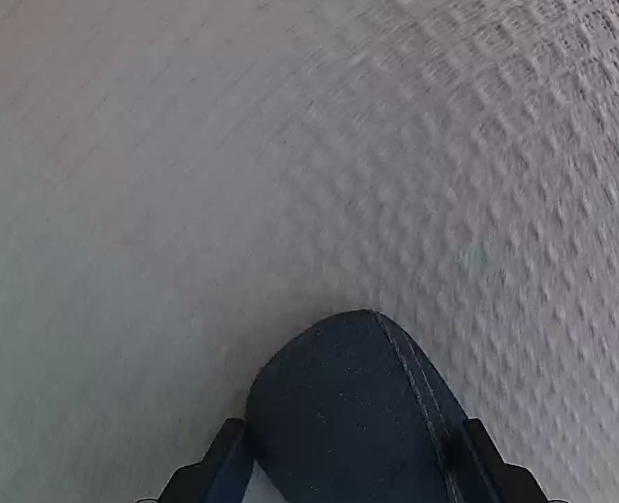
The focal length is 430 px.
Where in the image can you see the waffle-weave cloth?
(299, 135)

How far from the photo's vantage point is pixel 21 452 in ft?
0.32

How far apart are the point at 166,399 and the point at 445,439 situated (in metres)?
0.09

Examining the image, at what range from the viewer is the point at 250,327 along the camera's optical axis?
12.8 centimetres

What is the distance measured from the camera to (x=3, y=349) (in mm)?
105

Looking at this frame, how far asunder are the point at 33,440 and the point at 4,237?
2.54 inches

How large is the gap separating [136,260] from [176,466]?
0.07m

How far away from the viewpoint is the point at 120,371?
0.12 metres

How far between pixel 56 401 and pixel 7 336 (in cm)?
2.6

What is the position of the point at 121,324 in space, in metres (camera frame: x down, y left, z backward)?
(0.021, 0.059, -0.122)

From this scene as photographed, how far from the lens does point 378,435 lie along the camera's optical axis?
0.10m

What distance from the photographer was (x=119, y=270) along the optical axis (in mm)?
125

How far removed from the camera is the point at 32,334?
113 mm

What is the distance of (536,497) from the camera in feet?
0.23

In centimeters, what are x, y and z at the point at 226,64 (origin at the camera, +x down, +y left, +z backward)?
(-5.9, 2.6, -12.2)

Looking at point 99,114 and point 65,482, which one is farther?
point 99,114
